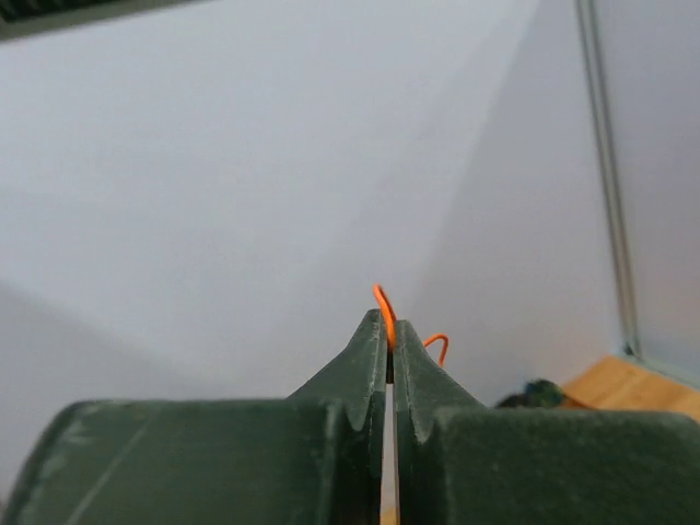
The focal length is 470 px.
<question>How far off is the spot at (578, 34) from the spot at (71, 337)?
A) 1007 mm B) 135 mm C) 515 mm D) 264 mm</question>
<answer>A)</answer>
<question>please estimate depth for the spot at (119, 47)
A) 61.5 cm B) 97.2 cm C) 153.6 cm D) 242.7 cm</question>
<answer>A)</answer>
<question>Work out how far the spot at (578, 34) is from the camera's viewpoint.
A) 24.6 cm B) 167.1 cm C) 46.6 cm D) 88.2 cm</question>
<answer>D)</answer>
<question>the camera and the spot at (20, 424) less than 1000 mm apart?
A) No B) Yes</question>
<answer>B)</answer>
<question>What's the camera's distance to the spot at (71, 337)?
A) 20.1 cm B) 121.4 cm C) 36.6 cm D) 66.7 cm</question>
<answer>D)</answer>
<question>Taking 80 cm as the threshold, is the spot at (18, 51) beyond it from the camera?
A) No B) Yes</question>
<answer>A)</answer>
